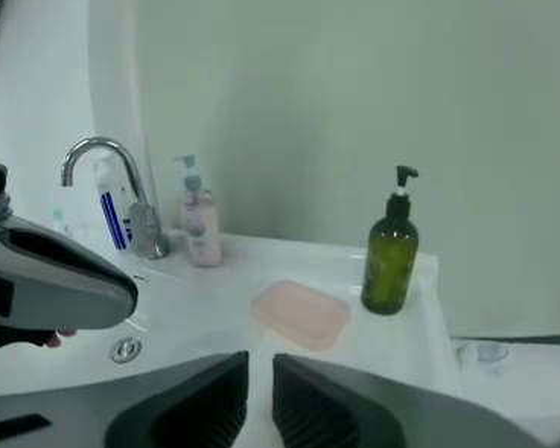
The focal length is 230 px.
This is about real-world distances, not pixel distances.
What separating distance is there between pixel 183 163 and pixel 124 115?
1.483 feet

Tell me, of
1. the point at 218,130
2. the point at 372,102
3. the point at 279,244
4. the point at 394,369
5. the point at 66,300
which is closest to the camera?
the point at 66,300

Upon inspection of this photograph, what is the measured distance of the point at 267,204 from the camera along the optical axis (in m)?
0.581

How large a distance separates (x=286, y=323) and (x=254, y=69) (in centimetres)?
53.1

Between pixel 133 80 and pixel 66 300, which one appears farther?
pixel 133 80

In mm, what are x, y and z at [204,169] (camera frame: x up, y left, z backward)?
(151, 206, -606)

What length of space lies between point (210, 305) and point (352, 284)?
0.221 m

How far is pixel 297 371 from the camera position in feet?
0.282

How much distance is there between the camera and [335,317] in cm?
25.9

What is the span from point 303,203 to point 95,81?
659 mm

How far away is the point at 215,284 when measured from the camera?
0.347 m

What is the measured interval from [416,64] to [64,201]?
44.66 inches

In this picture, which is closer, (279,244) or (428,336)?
(428,336)

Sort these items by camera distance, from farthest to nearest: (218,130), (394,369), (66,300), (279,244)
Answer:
(218,130)
(279,244)
(394,369)
(66,300)

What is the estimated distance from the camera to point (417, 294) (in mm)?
274

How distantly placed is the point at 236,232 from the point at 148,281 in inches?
11.50

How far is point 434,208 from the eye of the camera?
0.463 metres

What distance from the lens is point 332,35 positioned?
41.1cm

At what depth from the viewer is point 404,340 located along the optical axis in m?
0.230

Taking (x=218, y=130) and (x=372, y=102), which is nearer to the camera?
(x=372, y=102)

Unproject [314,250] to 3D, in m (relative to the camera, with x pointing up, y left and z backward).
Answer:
(-0.042, -0.055, -0.360)

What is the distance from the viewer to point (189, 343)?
0.366 m

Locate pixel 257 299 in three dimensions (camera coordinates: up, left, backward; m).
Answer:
(-0.104, 0.030, -0.304)
